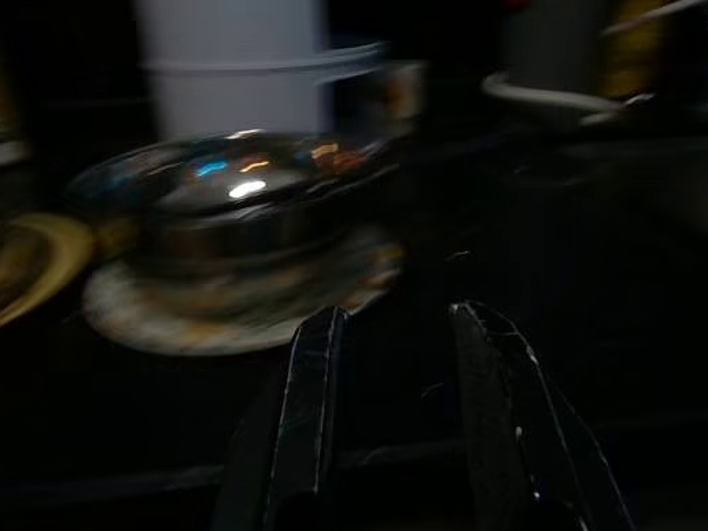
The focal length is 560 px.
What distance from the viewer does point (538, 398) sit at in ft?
0.253

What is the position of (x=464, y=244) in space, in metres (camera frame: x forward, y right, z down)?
(0.388, 0.077, -0.015)

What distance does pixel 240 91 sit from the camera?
1.593 feet

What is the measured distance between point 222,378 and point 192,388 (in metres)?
0.015

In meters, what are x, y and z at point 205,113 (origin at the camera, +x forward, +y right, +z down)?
(0.499, -0.134, -0.138)

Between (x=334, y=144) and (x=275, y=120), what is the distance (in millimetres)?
157

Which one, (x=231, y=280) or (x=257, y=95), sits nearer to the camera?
(x=231, y=280)

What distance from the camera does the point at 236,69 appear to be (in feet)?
1.567

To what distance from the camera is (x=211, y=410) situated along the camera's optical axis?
255 mm

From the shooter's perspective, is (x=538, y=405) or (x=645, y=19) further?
(x=645, y=19)

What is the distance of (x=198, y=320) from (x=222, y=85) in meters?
0.262

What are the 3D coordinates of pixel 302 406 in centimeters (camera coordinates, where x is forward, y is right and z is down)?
(7.6, -0.7, 1.9)

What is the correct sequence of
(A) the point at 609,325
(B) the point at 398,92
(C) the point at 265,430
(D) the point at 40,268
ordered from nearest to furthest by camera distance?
(C) the point at 265,430, (A) the point at 609,325, (D) the point at 40,268, (B) the point at 398,92

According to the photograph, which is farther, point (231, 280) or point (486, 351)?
point (231, 280)

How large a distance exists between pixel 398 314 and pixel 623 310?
12.4cm

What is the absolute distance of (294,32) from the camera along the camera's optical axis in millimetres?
473

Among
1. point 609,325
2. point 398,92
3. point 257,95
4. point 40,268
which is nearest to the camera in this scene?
point 609,325

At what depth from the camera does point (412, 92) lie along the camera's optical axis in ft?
2.126

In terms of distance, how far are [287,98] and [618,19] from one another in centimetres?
44.4

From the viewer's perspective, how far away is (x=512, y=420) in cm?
7.4

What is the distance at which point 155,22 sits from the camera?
1.595ft

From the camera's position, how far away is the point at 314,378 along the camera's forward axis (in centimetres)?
8.1

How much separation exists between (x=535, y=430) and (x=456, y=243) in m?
0.324
